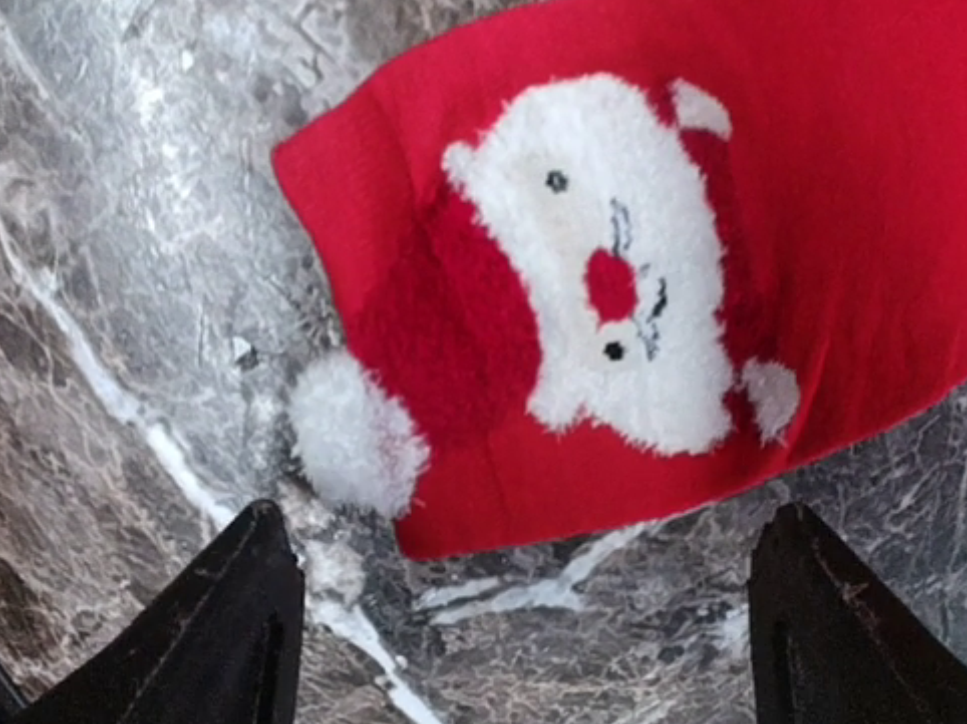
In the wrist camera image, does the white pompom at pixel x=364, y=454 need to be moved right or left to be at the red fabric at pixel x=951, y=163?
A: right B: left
A
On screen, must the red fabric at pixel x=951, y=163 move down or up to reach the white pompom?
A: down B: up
A
